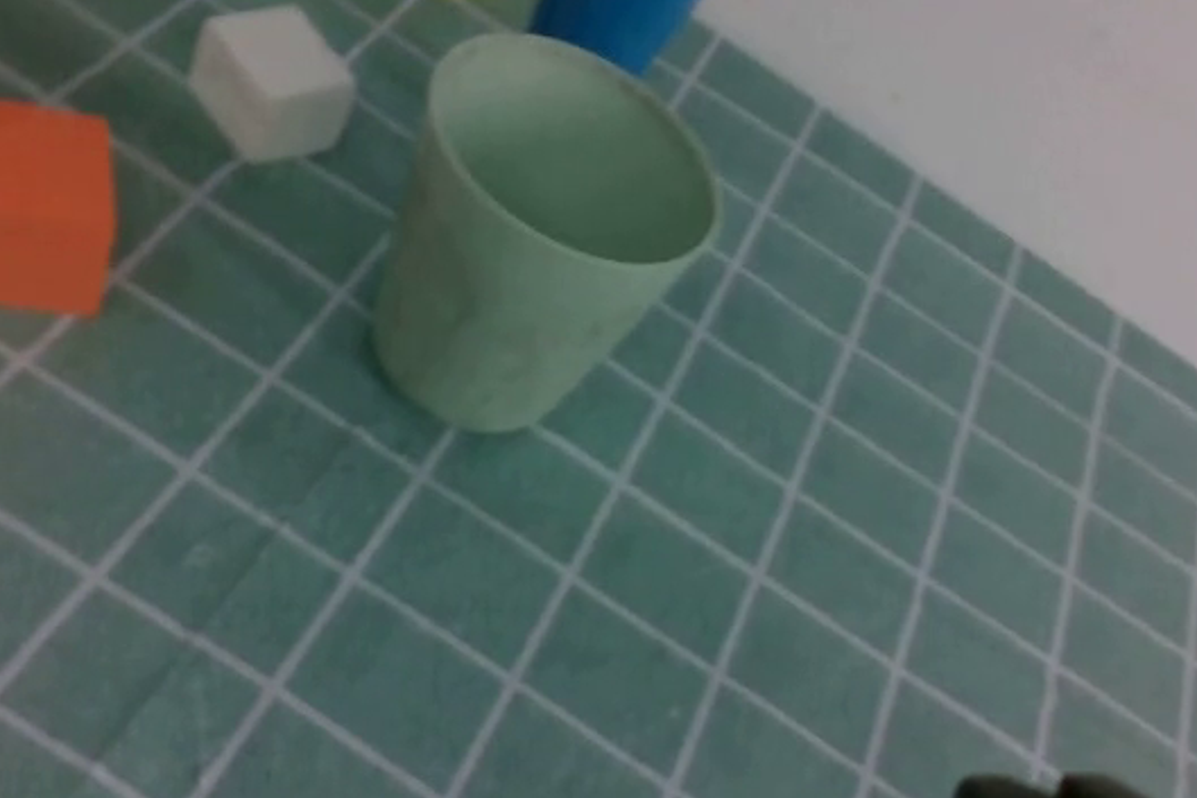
Query: Before the grasp: does the sage green cup fit within a 2 inches grip aperture? Answer yes or no.
Result: No.
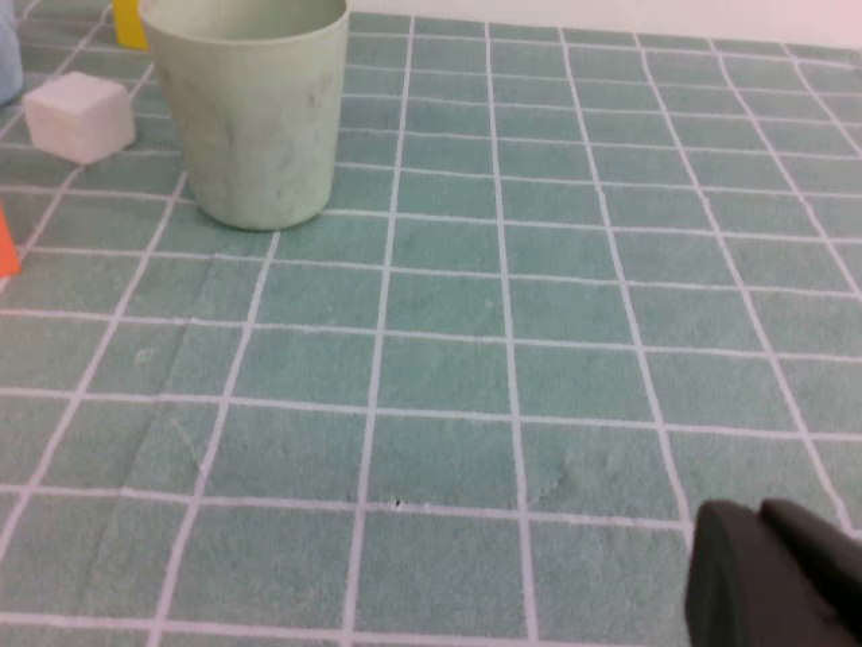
Query: Before the grasp: does the white cube fit within a 1 inch grip aperture? Answer yes or no.
Result: No.
